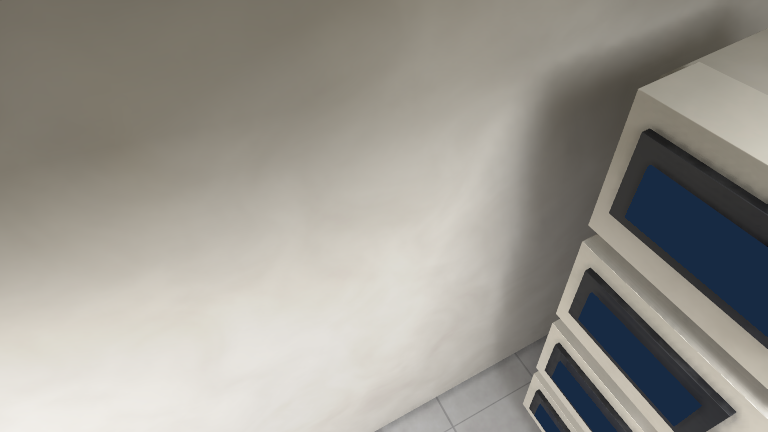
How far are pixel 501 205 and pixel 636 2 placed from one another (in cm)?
73.9

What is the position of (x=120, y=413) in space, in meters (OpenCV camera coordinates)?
(-0.862, 0.646, 1.439)

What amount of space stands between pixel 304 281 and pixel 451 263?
0.627m

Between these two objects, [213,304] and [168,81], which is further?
[213,304]

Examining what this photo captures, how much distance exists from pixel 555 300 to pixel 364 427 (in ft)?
4.425

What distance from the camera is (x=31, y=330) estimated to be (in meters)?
1.062

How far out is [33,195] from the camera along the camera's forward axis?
852 millimetres

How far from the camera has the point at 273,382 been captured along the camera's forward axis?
1752 millimetres

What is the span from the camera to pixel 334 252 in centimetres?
137.9

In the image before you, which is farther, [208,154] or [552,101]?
[552,101]

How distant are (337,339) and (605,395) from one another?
1.042 meters

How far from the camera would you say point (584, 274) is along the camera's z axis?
1.415 meters

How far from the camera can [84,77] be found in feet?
2.489

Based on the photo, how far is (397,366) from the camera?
7.218ft

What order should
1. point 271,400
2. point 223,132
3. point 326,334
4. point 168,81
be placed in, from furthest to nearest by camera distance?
point 271,400 → point 326,334 → point 223,132 → point 168,81

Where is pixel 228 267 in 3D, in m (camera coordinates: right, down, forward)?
(-0.430, 0.142, 1.216)

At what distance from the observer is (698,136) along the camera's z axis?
2.904 ft

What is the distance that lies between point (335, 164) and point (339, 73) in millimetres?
250

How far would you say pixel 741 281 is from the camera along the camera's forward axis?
35.22 inches

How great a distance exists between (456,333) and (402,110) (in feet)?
4.814

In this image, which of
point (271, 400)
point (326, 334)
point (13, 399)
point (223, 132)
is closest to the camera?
point (223, 132)

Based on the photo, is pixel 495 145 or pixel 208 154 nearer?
pixel 208 154

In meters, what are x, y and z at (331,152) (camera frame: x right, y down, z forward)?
(-0.132, -0.160, 1.109)
